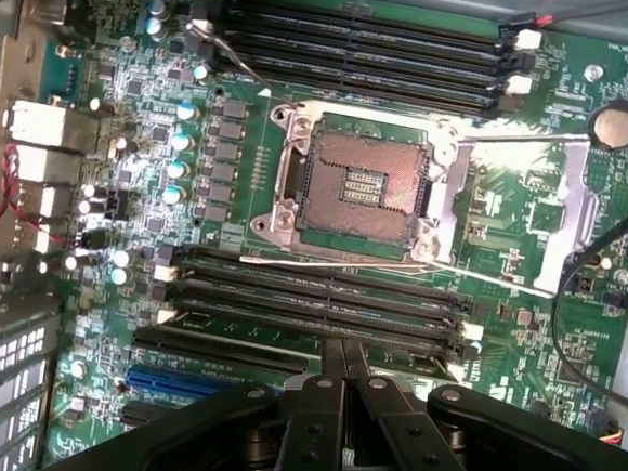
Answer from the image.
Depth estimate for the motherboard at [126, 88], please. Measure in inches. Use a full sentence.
Looking through the camera, the motherboard at [126, 88] is about 8.4 inches away.

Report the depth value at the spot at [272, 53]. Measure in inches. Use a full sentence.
The spot at [272, 53] lies at roughly 8.2 inches from the camera.

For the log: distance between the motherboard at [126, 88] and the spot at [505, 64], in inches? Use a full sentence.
Measured point to point, the motherboard at [126, 88] and the spot at [505, 64] are 7.3 inches apart.

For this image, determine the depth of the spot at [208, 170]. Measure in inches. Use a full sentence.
The distance from the camera to the spot at [208, 170] is 8.4 inches.

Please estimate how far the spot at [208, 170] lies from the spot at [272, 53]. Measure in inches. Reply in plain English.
Straight-line distance, the spot at [208, 170] to the spot at [272, 53]: 2.6 inches.

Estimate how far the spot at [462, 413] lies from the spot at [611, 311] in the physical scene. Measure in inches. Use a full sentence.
In the real scene, the spot at [611, 311] and the spot at [462, 413] are separated by 6.3 inches, point to point.

